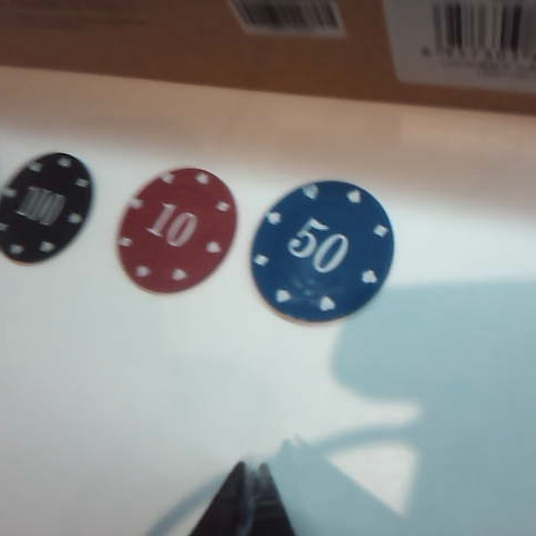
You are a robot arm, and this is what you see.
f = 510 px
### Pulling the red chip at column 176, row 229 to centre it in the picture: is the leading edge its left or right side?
right

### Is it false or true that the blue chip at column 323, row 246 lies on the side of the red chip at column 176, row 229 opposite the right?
false

